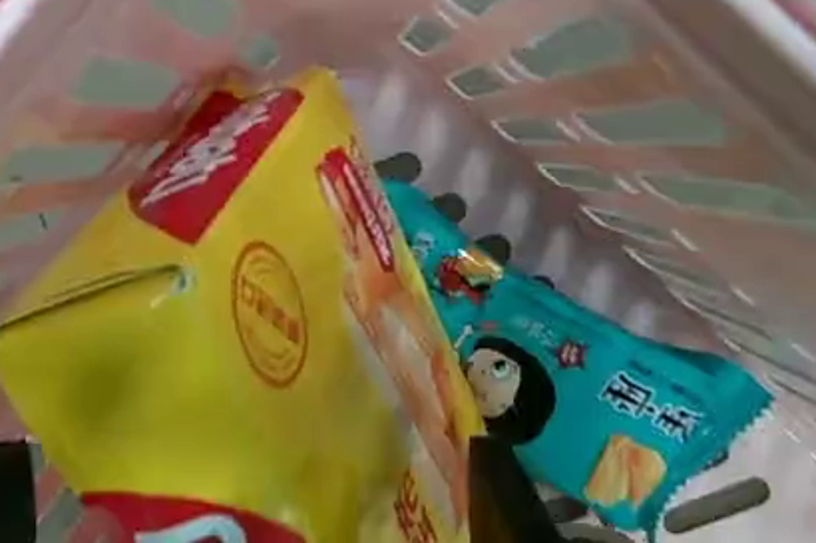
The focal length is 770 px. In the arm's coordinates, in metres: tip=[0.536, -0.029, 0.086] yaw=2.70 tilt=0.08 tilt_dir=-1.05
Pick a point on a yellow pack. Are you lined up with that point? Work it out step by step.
Yellow pack: pixel (227, 366)
Spot straight below the gripper: (256, 446)
Gap right in the image ~ 0.002 m
Gap up in the image ~ 0.032 m
Image right, in the arm's axes = (cos(yaw), sin(yaw)) = (cos(2.70), sin(2.70)) = (-0.904, 0.427)
Image up, in the arm's axes = (-sin(yaw), cos(yaw)) = (-0.427, -0.904)
Move = gap right * image right + gap up * image up = 0.002 * (-0.904, 0.427) + 0.032 * (-0.427, -0.904) = (-0.015, -0.028) m
Goal = tip + move = (0.536, -0.029) + (-0.015, -0.028) = (0.521, -0.057) m
Length of the move = sqrt((-0.015)**2 + (-0.028)**2) = 0.032 m
Lined up (within 0.02 m)? 0.032 >= 0.02, so no
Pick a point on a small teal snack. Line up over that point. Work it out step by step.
Small teal snack: pixel (612, 416)
Spot straight below the gripper: (256, 446)
Gap right in the image ~ 0.086 m
Gap up in the image ~ -0.010 m, after correcting for the viewing angle (in raw pixels, the point is above the landing spot)
Image right, in the arm's axes = (cos(yaw), sin(yaw)) = (cos(2.70), sin(2.70)) = (-0.904, 0.427)
Image up, in the arm's axes = (-sin(yaw), cos(yaw)) = (-0.427, -0.904)
Move = gap right * image right + gap up * image up = 0.086 * (-0.904, 0.427) + (-0.010) * (-0.427, -0.904) = (-0.073, 0.046) m
Goal = tip + move = (0.536, -0.029) + (-0.073, 0.046) = (0.463, 0.017) m
Length of the move = sqrt((-0.073)**2 + 0.046**2) = 0.086 m
Lined up before the move (within 0.02 m)? 0.086 >= 0.02, so no
